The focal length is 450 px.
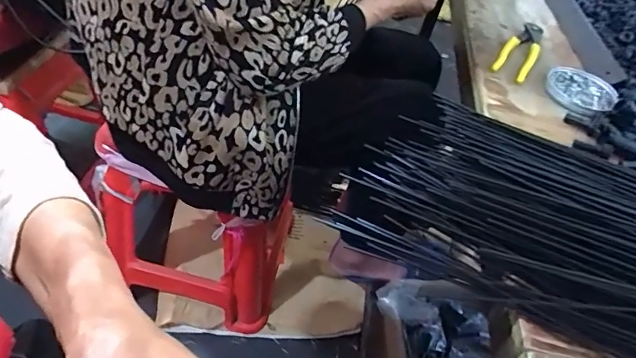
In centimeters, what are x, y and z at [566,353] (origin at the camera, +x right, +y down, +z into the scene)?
(18.3, 12.8, 33.5)

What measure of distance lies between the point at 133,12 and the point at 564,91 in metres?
0.559

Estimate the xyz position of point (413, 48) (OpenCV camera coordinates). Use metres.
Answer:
(0.177, -0.243, 0.847)

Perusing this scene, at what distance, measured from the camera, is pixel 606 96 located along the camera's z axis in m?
0.575

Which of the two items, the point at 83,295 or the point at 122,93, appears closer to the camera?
the point at 83,295

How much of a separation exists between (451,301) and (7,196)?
2.881 feet

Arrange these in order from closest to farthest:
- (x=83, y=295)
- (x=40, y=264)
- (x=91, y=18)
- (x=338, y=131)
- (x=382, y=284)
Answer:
(x=83, y=295), (x=40, y=264), (x=91, y=18), (x=338, y=131), (x=382, y=284)

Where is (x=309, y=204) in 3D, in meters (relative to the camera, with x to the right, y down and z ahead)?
(-0.024, 0.071, 1.286)

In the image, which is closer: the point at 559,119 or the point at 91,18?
the point at 559,119

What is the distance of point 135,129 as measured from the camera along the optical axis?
678 mm

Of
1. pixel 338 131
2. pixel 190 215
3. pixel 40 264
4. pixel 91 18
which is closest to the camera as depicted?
pixel 40 264

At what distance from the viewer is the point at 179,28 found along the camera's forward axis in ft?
1.915

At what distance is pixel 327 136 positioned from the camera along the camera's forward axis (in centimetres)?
74.4

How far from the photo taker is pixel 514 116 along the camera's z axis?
21.27 inches

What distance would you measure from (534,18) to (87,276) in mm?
742

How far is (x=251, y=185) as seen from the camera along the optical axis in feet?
2.304

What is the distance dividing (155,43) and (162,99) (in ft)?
0.256

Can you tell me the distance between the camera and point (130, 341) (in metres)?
0.195

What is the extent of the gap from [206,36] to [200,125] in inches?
5.33

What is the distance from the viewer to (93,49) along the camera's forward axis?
2.060 feet

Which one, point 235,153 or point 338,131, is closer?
point 235,153

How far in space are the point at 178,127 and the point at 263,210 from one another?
19.1 centimetres

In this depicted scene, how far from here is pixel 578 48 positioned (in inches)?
27.23
